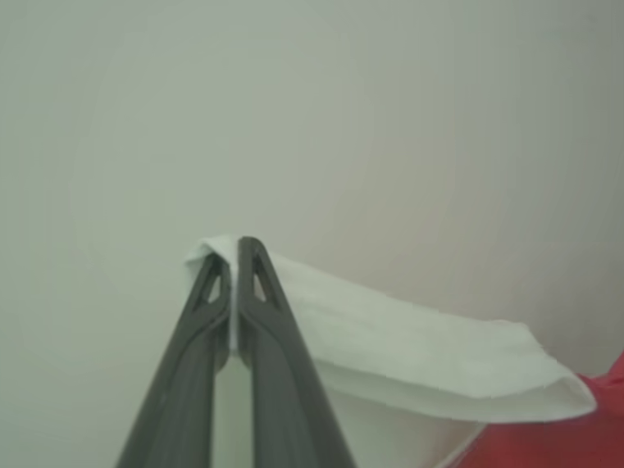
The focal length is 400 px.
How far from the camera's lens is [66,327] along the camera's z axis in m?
0.263

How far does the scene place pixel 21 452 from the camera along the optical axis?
0.238 meters

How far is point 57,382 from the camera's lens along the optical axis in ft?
0.852

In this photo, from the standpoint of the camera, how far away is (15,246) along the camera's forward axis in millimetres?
241

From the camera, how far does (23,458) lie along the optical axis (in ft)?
0.779

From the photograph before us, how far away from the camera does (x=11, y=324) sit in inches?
9.50
